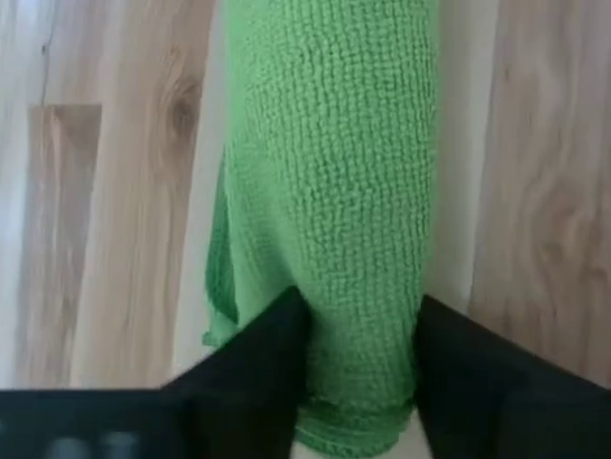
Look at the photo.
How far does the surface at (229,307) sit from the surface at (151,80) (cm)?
7.3
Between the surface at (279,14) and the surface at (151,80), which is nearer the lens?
surface at (279,14)
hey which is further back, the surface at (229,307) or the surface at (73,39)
surface at (73,39)
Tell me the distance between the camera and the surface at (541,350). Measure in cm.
8.3
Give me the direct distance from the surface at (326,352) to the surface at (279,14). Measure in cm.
7.2
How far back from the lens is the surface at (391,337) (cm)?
8.8
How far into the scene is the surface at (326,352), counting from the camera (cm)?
9.0
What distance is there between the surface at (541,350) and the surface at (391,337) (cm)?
3.0
